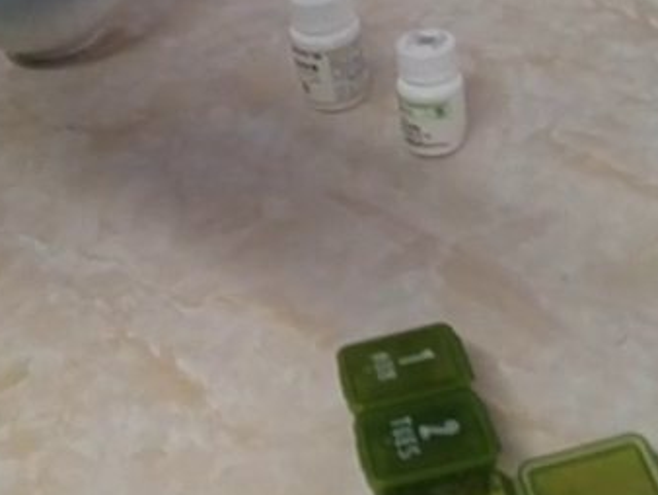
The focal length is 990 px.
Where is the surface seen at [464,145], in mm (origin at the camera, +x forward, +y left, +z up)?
(441, -60, 45)

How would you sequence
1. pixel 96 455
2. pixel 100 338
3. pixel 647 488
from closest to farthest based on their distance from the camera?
pixel 647 488
pixel 96 455
pixel 100 338

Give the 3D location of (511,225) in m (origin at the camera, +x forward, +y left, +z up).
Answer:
(0.397, -0.073, 0.009)

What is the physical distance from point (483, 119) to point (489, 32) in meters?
0.079

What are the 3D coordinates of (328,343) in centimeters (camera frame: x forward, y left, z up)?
(36.5, 0.0, -3.5)

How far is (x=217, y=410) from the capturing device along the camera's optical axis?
349 millimetres

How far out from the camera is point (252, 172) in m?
0.450

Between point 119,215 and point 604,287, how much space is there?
0.213 meters

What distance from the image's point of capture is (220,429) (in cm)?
34.2

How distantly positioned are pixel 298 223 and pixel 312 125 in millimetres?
70

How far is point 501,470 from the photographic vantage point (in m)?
0.313

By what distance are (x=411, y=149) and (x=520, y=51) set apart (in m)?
0.093

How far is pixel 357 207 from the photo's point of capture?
1.379 ft

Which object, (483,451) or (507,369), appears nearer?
(483,451)

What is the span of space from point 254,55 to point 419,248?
18.5 centimetres

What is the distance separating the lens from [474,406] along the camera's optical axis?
0.996ft

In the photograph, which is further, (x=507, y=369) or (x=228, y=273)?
(x=228, y=273)

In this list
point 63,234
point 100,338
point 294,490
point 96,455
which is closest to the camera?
point 294,490

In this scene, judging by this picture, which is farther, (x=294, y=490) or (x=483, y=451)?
(x=294, y=490)

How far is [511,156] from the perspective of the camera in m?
0.429

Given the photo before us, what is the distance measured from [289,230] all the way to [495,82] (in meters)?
0.133

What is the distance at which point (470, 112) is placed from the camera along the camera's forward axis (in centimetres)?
45.8

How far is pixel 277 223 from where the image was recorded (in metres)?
0.421
